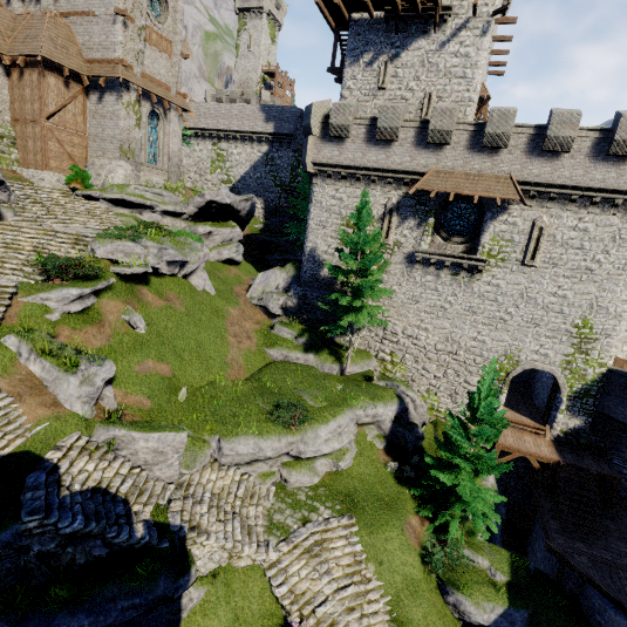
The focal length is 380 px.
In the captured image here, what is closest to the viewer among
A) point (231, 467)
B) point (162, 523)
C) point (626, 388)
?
point (162, 523)

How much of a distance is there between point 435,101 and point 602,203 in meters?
13.3

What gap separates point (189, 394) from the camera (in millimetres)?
17800

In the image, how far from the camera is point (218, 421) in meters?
16.5

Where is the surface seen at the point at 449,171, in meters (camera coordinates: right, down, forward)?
(7.87, -8.14, 21.83)

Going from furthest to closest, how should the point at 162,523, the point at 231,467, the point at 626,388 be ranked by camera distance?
1. the point at 626,388
2. the point at 231,467
3. the point at 162,523

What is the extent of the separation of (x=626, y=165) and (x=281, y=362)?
20.9 m

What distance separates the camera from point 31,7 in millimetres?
27523

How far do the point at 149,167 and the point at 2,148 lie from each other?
28.2 feet

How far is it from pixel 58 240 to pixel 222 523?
1505cm

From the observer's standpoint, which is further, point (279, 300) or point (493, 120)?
point (279, 300)

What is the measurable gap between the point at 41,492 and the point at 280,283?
19284 millimetres

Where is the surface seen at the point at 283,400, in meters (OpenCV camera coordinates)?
(-1.46, 4.22, 17.98)

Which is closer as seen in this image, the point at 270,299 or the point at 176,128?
the point at 270,299

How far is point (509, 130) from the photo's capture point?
2004 centimetres

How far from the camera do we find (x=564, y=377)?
2162 centimetres

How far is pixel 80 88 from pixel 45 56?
279 centimetres

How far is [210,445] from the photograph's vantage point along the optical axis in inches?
601

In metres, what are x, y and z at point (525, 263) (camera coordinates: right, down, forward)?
(12.19, -2.85, 21.36)

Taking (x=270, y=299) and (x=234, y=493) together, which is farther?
(x=270, y=299)

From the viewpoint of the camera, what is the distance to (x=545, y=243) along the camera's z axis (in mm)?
20962

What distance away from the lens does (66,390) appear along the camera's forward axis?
43.6 feet

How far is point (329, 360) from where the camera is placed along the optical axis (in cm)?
2327
